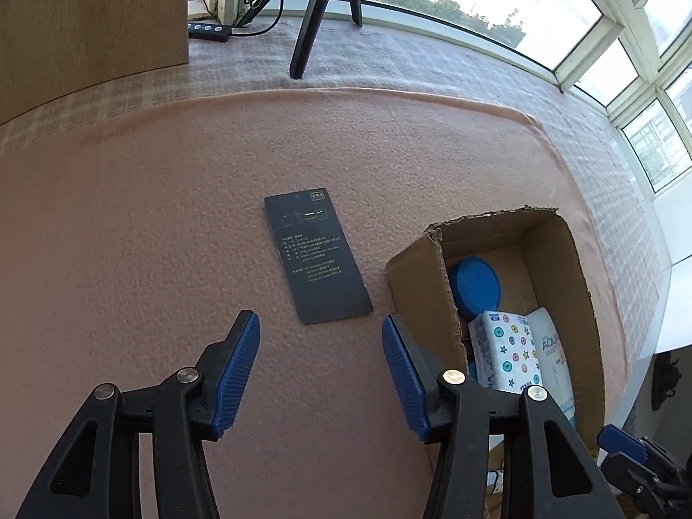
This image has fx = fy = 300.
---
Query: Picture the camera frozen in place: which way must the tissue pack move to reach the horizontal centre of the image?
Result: left
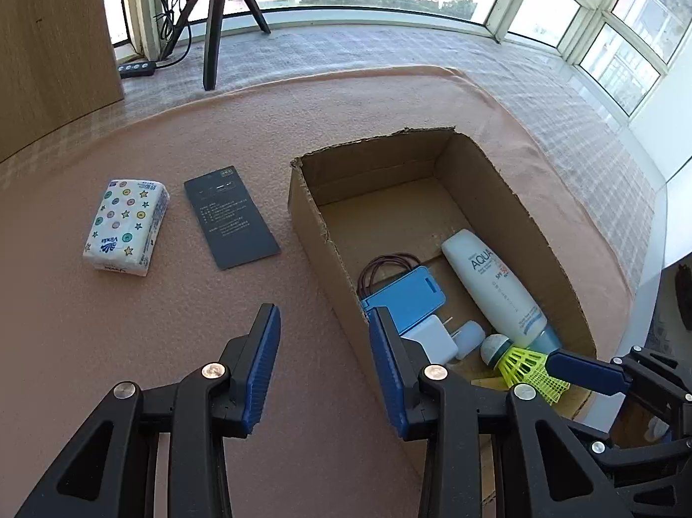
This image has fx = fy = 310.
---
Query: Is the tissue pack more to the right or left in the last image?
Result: left
